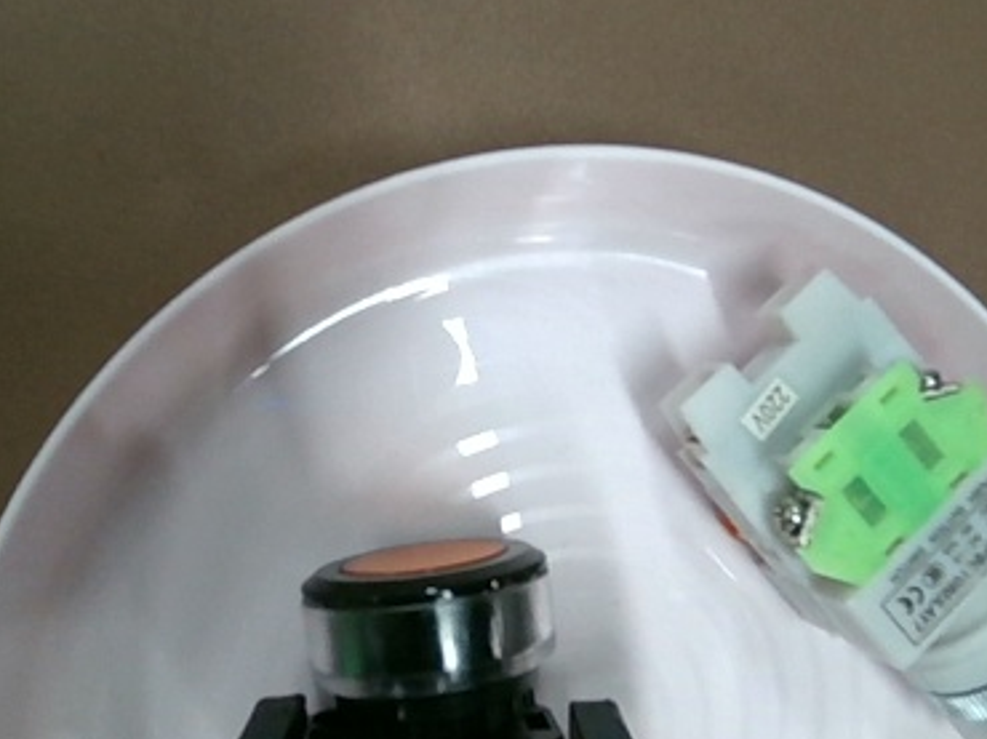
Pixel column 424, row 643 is 0.027 meters above the work surface.
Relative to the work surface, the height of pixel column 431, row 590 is 0.026 meters.
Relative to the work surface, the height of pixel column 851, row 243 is 0.017 meters.
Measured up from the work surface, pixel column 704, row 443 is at 0.019 meters.
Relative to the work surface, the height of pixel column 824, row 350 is 0.020 meters.
